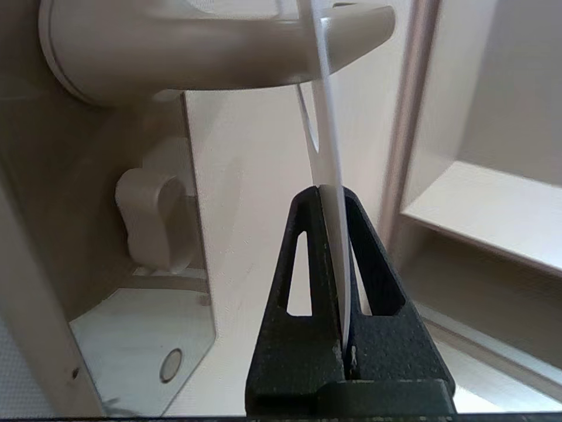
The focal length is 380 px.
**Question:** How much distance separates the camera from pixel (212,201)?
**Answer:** 25.6 centimetres

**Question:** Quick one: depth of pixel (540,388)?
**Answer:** 102.7 centimetres

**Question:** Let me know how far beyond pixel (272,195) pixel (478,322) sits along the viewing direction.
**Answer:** 83.0 centimetres

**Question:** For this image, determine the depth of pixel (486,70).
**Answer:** 116.9 centimetres

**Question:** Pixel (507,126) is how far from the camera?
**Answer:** 120.2 centimetres

